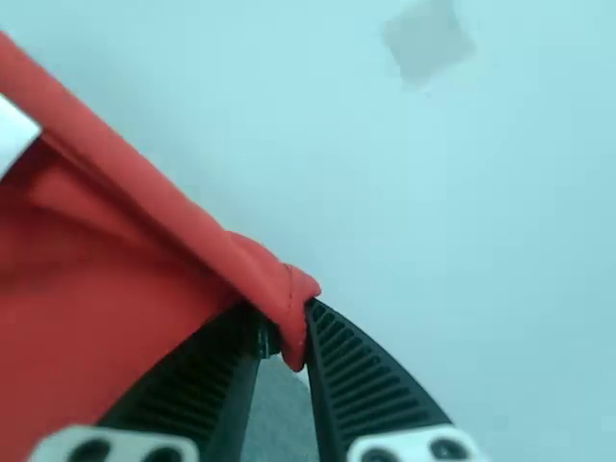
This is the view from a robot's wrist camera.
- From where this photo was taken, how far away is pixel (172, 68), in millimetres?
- 448 millimetres
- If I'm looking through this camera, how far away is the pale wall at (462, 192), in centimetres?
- 43.8 centimetres
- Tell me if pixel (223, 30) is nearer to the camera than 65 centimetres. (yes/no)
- yes
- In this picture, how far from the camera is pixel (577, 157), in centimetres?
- 40.3 centimetres
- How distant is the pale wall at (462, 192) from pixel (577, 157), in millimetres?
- 105 millimetres
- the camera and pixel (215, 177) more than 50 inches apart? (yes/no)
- no
